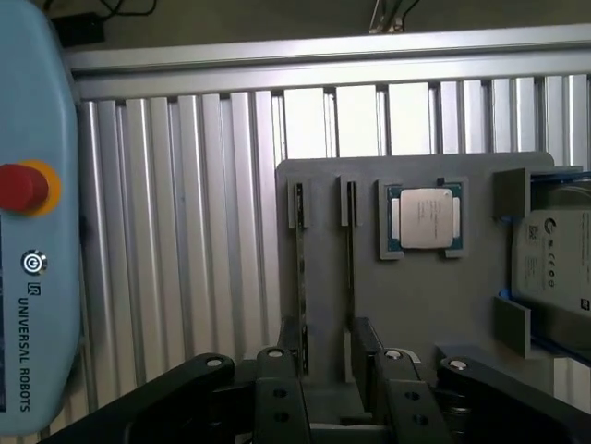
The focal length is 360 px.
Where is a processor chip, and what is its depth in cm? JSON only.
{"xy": [426, 207], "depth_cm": 25.7}
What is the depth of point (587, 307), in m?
0.199
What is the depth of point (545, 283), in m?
0.232
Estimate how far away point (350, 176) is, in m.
0.250
